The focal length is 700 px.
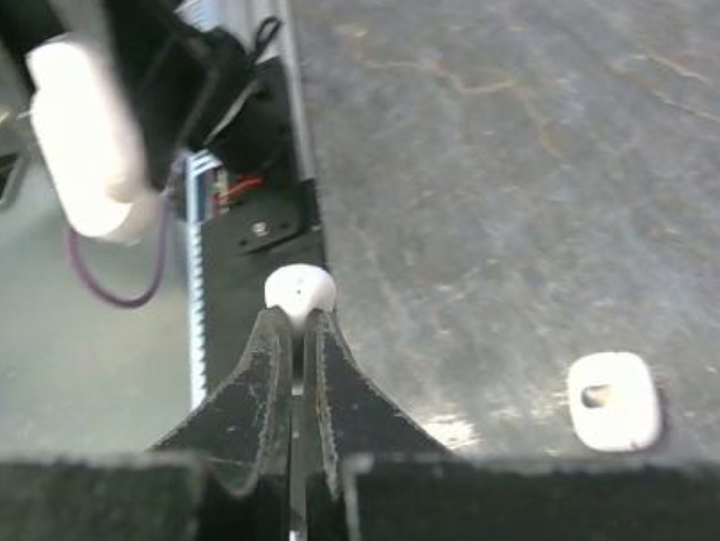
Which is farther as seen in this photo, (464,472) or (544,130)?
(544,130)

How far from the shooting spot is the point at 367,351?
49.1cm

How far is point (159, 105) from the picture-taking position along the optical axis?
260 millimetres

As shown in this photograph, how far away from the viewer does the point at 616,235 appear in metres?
0.44

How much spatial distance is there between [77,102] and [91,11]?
0.153ft

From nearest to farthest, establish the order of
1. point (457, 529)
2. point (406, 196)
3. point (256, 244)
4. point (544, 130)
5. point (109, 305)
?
point (457, 529) → point (544, 130) → point (406, 196) → point (256, 244) → point (109, 305)

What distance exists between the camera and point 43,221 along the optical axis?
72.4 centimetres

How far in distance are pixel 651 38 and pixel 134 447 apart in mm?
489

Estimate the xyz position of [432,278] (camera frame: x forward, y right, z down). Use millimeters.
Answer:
(490, 50, 5)

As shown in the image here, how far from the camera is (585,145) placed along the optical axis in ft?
1.56

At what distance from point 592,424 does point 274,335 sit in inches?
11.88

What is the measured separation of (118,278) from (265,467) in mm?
599

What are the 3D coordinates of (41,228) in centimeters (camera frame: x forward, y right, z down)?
(71.8, -34.0, -4.4)

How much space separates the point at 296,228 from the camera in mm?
550

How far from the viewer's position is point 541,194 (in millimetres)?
477

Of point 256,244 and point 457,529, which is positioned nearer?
point 457,529

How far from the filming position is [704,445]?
38.0 cm

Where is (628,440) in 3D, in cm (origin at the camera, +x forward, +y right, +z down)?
(37.9, 14.0, 8.9)

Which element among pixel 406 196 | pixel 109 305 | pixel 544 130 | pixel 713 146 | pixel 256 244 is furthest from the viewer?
pixel 109 305

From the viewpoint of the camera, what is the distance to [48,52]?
22.0cm

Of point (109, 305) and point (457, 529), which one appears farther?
point (109, 305)

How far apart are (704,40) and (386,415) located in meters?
0.47

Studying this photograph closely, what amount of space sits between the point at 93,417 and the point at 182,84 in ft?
1.29
